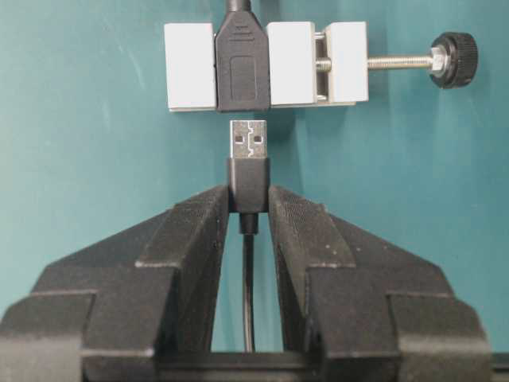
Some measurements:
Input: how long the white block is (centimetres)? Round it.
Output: 3 centimetres.
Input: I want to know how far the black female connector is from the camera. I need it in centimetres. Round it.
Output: 17 centimetres.
